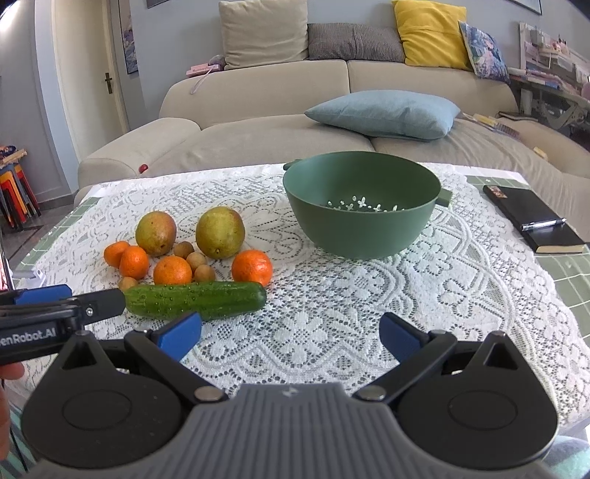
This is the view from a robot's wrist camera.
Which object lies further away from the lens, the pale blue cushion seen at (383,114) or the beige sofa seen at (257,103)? The beige sofa, by depth.
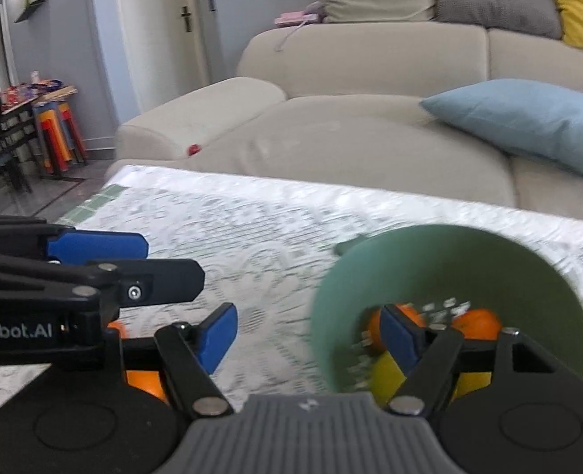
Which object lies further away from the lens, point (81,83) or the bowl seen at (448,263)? Point (81,83), by depth.
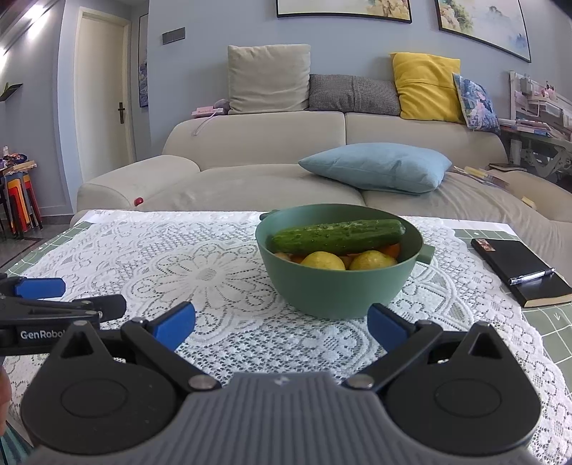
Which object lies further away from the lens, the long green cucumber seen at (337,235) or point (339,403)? The long green cucumber seen at (337,235), by depth.
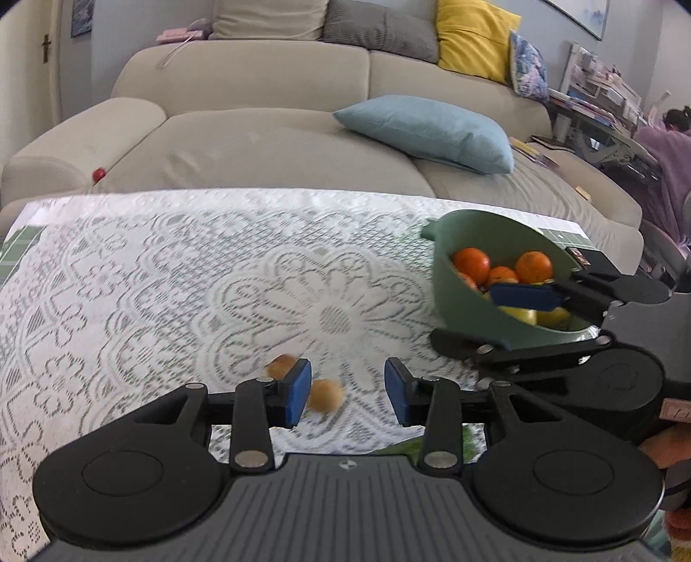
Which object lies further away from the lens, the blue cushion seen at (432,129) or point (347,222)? The blue cushion seen at (432,129), by depth.
